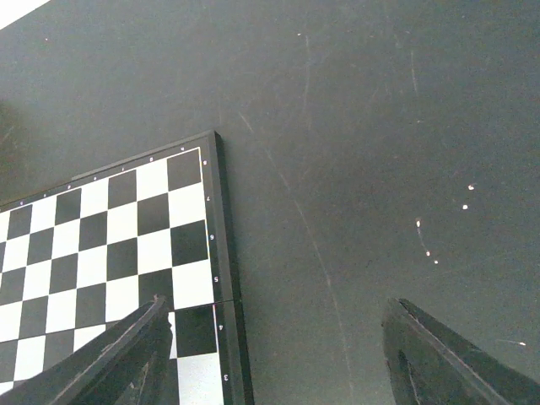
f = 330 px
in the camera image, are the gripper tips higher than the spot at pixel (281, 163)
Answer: no
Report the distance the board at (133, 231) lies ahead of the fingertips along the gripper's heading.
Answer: 16.3 centimeters
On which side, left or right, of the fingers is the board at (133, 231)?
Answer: left
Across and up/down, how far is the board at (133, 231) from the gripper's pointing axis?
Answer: left: 11.7 centimeters and down: 6.9 centimeters
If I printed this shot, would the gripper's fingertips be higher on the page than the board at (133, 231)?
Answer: no
